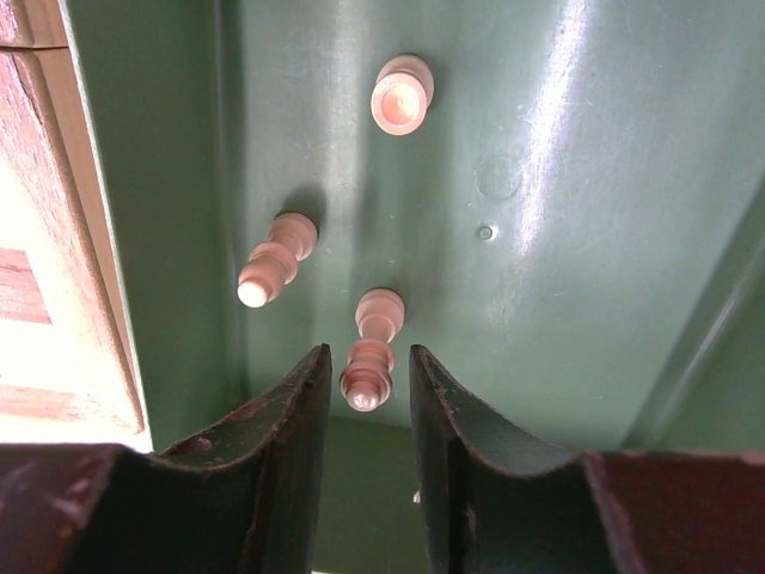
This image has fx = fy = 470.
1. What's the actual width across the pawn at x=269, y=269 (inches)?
Approximately 0.6 inches.
